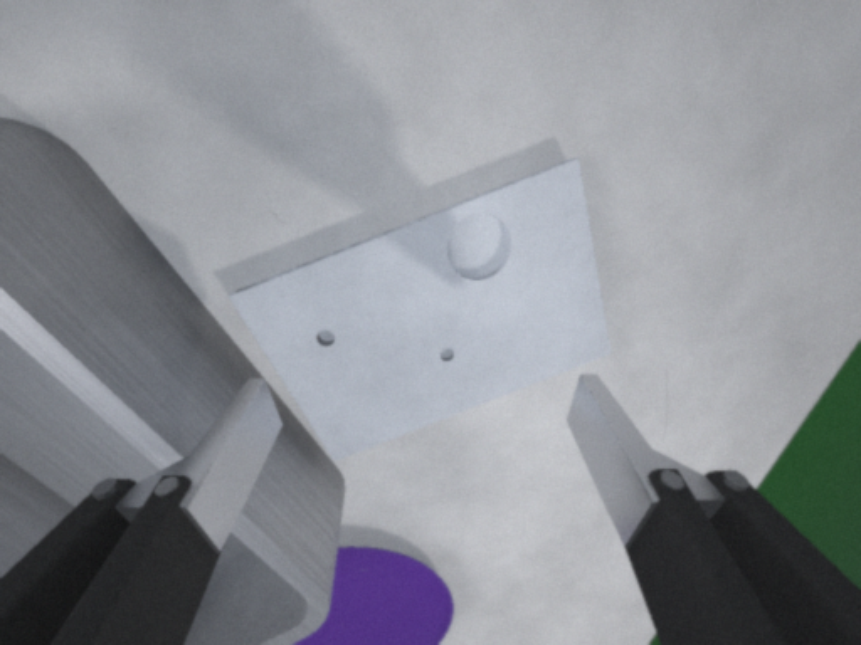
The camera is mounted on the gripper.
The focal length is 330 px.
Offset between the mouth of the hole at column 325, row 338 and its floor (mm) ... 6
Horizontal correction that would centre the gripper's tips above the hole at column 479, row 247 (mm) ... 58
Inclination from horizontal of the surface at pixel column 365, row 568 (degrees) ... 3
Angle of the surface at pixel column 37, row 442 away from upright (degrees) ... 90
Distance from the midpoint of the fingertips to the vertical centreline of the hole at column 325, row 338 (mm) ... 42
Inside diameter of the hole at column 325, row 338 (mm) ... 8
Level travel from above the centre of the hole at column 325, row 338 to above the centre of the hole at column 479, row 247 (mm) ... 82
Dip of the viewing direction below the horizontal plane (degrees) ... 68
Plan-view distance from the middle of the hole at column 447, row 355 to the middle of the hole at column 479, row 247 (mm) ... 55
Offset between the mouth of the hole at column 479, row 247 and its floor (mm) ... 5
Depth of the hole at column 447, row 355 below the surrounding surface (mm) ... 4
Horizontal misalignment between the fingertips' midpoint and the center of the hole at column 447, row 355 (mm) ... 18
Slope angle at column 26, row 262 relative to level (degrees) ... 90
